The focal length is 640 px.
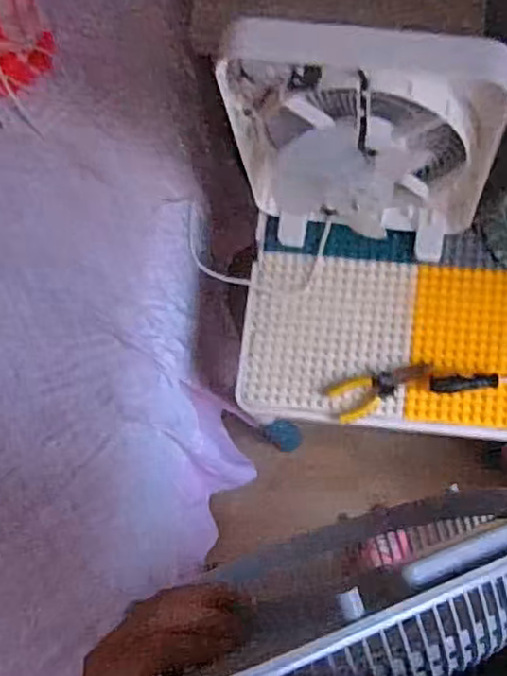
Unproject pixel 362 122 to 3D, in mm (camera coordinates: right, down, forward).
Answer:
(133, -250, 816)

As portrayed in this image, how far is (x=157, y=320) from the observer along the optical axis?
1092 millimetres

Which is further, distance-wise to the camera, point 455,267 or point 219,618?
point 455,267

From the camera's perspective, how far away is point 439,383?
93.0 centimetres

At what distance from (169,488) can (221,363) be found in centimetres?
32.8

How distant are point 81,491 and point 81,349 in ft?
0.77

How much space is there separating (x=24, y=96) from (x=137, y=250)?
349 mm

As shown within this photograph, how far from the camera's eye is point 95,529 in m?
1.00

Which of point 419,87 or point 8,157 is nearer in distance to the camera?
point 419,87

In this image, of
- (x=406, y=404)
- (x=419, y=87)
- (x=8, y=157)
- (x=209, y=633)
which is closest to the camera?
(x=209, y=633)

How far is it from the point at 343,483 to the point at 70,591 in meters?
0.63

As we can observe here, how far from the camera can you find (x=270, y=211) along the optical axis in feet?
3.48

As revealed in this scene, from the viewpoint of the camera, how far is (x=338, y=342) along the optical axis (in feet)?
3.25

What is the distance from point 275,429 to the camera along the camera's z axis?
4.617 ft

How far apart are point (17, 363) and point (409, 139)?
0.70 metres

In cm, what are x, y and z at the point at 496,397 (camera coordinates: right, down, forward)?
(35.7, 8.8, 91.8)

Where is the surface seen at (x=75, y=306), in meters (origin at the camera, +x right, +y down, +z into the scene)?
(-0.289, -0.043, 1.120)

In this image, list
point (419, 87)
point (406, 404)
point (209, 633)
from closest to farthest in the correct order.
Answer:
1. point (209, 633)
2. point (419, 87)
3. point (406, 404)

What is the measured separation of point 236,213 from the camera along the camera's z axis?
1.27 meters

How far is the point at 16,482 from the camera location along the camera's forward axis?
105.9cm

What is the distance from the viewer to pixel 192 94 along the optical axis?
1.20 metres

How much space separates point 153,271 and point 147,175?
0.17 meters
